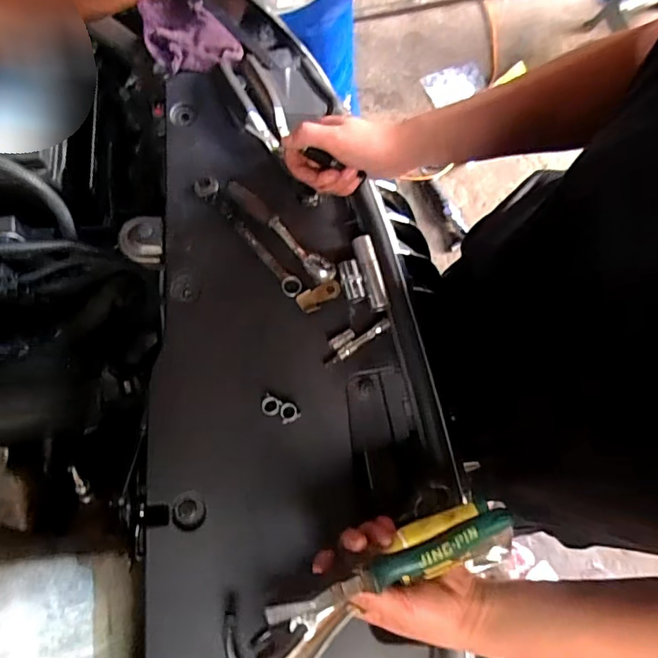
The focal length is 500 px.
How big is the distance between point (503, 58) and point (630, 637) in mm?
1685

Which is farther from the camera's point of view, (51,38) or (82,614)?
(82,614)

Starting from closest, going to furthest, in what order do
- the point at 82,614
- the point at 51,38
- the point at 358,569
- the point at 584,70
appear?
1. the point at 358,569
2. the point at 584,70
3. the point at 51,38
4. the point at 82,614

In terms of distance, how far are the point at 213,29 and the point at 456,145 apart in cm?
33.3

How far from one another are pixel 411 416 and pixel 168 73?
0.470 meters

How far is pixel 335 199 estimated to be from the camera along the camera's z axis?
52.2cm

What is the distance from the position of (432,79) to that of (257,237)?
1.323m

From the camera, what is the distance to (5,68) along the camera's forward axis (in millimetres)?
476

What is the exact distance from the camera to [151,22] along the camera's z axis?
0.572 m

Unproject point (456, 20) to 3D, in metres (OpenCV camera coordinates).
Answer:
(0.409, -0.996, 1.606)

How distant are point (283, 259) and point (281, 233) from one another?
26 mm

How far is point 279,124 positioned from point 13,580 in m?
0.546

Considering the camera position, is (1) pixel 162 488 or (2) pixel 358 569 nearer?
(2) pixel 358 569

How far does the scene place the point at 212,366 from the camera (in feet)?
1.595

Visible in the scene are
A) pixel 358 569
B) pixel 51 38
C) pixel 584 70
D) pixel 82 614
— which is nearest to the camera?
pixel 358 569

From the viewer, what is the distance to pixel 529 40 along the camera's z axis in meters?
1.603

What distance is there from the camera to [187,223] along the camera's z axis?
1.692 feet

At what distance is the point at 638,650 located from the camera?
37.5cm

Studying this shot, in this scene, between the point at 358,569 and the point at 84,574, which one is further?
the point at 84,574

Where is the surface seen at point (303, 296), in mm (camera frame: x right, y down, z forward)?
(-27, -33, 502)

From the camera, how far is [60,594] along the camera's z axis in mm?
507

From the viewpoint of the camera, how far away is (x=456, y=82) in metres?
1.572

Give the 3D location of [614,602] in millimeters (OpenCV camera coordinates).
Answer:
(213, 204, 402)
